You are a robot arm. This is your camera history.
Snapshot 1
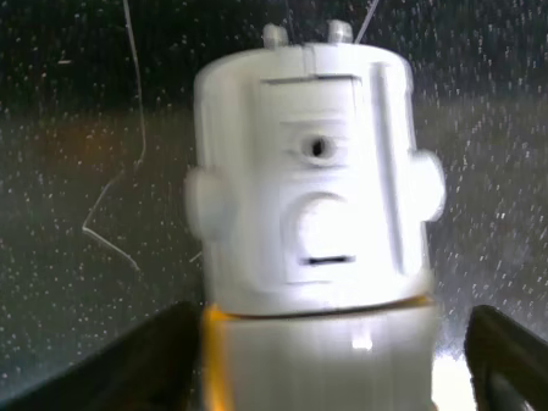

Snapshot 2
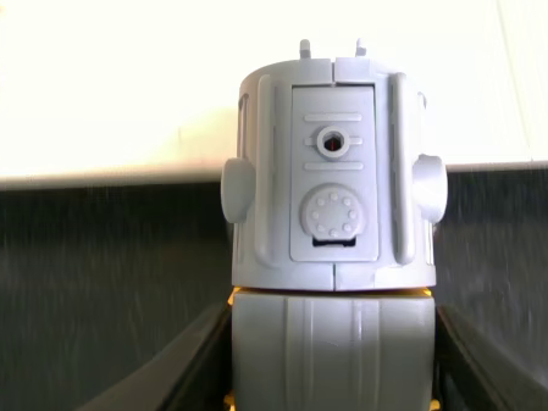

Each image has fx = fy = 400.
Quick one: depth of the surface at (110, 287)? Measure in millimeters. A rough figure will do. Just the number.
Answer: 264
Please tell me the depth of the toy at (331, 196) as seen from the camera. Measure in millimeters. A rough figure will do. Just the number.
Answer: 79
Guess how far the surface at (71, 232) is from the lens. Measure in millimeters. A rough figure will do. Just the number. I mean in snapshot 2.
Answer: 277
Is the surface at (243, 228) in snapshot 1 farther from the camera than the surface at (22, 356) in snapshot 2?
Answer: No.
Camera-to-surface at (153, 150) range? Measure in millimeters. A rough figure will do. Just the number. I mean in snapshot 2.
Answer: 185
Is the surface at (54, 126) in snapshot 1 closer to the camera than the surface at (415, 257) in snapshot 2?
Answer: No.
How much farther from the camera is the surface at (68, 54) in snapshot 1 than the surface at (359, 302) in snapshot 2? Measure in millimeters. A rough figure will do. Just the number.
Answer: 75
